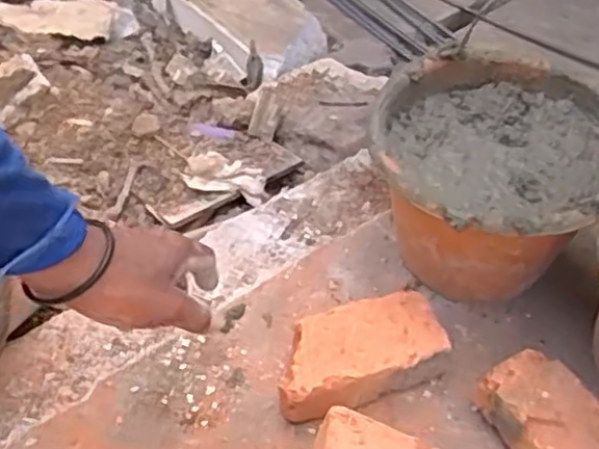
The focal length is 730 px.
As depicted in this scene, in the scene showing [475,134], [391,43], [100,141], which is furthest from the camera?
[391,43]

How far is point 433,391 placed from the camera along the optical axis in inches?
26.76

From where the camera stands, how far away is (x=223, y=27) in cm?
116.9

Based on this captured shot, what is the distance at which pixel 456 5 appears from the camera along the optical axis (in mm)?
1483

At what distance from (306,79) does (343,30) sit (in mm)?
353

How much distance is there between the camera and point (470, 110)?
0.72 m

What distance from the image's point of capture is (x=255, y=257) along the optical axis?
79.7cm

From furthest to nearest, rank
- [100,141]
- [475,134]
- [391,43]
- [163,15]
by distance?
[391,43] → [163,15] → [100,141] → [475,134]

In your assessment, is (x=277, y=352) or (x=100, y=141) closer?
(x=277, y=352)

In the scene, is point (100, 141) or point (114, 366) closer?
point (114, 366)

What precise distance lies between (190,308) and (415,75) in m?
0.35

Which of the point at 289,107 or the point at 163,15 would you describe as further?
the point at 163,15

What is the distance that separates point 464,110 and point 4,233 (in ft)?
1.55

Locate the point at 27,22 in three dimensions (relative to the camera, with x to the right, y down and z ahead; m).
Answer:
(-0.413, -0.308, 1.126)

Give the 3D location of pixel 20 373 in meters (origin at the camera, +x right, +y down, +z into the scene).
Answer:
(-0.259, 0.138, 0.687)

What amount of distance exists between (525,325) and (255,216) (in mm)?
320

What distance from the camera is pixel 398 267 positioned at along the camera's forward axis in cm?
77.8

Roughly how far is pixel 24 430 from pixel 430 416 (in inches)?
14.07

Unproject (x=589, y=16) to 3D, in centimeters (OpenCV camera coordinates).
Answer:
(57.4, -41.3, 143.2)

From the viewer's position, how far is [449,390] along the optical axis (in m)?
0.68

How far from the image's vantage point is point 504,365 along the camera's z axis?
63.0 centimetres

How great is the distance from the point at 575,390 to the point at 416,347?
0.14 metres

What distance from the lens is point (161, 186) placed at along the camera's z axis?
2.962ft
